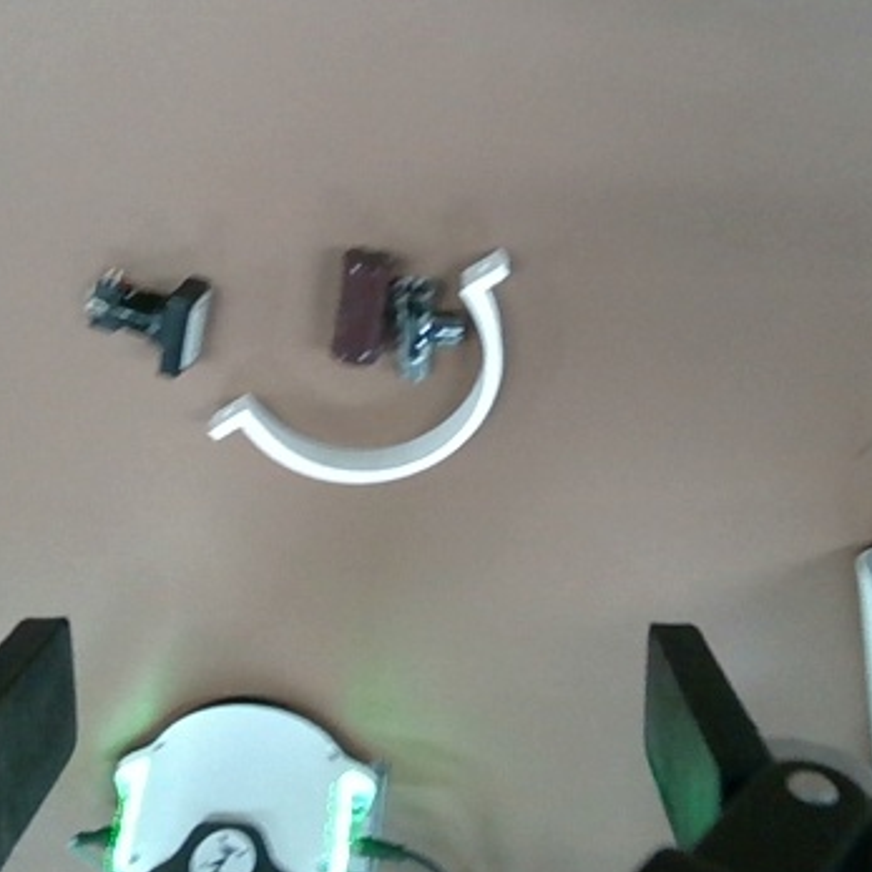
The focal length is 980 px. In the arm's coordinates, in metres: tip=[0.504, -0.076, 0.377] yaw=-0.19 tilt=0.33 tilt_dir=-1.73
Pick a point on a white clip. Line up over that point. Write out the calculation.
White clip: pixel (337, 463)
Going straight down, the gripper lands at: (389, 135)
Gap right in the image ≈ -0.037 m
Gap up in the image ≈ -0.198 m
Image right, in the arm's axes = (cos(yaw), sin(yaw)) = (cos(-0.19), sin(-0.19)) = (0.982, -0.189)
Image up, in the arm's axes = (-sin(yaw), cos(yaw)) = (0.189, 0.982)
Move = gap right × image right + gap up × image up = -0.037 × (0.982, -0.189) + (-0.198) × (0.189, 0.982) = (-0.074, -0.187) m
Target = tip + move = (0.504, -0.076) + (-0.074, -0.187) = (0.430, -0.263) m
Distance to move = √((-0.074)² + (-0.187)²) = 0.201 m
Lined up already (within 0.02 m)? 0.201 ≥ 0.02, so no
